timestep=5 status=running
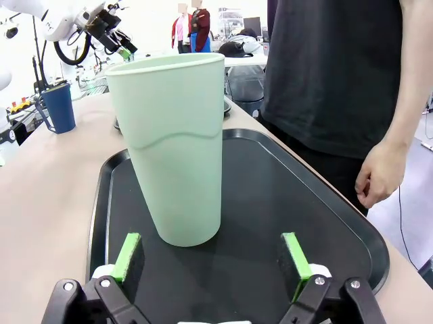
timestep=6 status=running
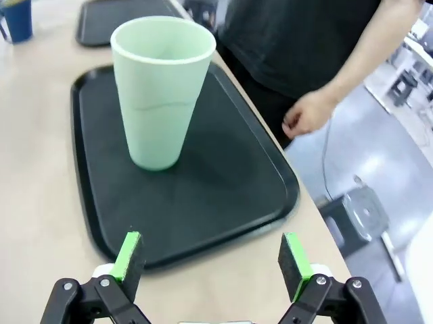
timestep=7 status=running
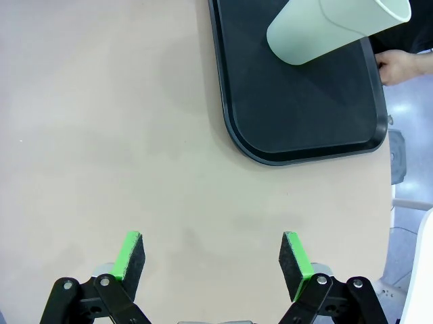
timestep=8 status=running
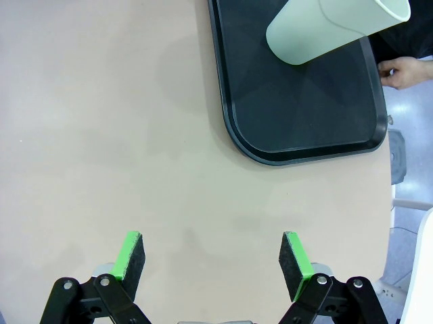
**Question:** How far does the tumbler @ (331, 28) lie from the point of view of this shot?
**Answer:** The distance between the lens and the tumbler @ (331, 28) is 175 mm.

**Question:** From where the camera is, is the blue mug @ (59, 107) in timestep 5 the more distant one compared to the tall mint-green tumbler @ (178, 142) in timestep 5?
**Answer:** Yes.

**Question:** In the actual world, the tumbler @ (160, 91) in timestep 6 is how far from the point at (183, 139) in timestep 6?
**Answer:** A string stretched from the tumbler @ (160, 91) in timestep 6 to the point at (183, 139) in timestep 6 would measure 97 mm.

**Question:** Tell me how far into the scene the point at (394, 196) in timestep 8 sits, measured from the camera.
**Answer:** The z-distance from the camera to the point at (394, 196) in timestep 8 is 1475 mm.

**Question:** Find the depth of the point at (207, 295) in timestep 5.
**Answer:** The distance between the lens and the point at (207, 295) in timestep 5 is 176 mm.

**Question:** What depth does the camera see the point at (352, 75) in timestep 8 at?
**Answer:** Relative to the camera, the point at (352, 75) in timestep 8 sits at a depth of 304 mm.

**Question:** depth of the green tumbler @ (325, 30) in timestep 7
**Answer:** The green tumbler @ (325, 30) in timestep 7 lies at roughly 183 mm from the camera.

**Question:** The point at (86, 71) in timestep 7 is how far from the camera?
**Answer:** The camera depth at the point at (86, 71) in timestep 7 is 226 mm.

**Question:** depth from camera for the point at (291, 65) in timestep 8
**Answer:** The depth of the point at (291, 65) in timestep 8 is 278 mm.

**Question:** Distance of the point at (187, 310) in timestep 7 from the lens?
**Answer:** Relative to the camera, the point at (187, 310) in timestep 7 sits at a depth of 258 mm.

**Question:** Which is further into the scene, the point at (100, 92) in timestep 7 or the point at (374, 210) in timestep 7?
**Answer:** Of the point at (100, 92) in timestep 7 and the point at (374, 210) in timestep 7, the more remote from the camera is the point at (374, 210) in timestep 7.

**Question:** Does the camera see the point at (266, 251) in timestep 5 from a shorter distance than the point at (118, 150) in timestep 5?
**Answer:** Yes.

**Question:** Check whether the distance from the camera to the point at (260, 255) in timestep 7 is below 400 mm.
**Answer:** Yes.

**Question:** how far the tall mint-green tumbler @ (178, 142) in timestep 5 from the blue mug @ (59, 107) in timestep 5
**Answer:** The distance of the tall mint-green tumbler @ (178, 142) in timestep 5 from the blue mug @ (59, 107) in timestep 5 is about 515 mm.

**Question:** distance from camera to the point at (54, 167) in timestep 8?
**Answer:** Along the camera's viewing axis, the point at (54, 167) in timestep 8 is 221 mm out.

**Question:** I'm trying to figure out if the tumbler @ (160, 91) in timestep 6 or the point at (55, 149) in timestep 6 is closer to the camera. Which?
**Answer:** Of the tumbler @ (160, 91) in timestep 6 and the point at (55, 149) in timestep 6, the shallower in depth is the tumbler @ (160, 91) in timestep 6.

